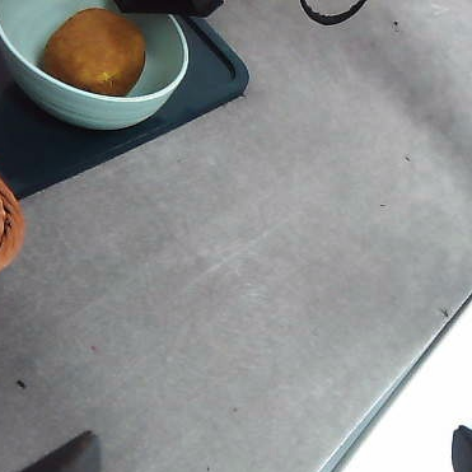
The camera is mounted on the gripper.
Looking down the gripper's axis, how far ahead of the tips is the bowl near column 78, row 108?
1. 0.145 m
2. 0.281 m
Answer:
2.
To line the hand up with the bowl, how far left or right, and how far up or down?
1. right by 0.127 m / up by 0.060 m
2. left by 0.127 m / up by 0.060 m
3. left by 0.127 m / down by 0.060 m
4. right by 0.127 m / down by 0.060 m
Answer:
2.
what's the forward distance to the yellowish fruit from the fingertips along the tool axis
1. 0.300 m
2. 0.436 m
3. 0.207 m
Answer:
1.
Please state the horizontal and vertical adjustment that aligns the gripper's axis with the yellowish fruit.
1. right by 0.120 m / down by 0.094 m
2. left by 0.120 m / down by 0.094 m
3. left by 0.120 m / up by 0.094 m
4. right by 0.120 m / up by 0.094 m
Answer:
3.
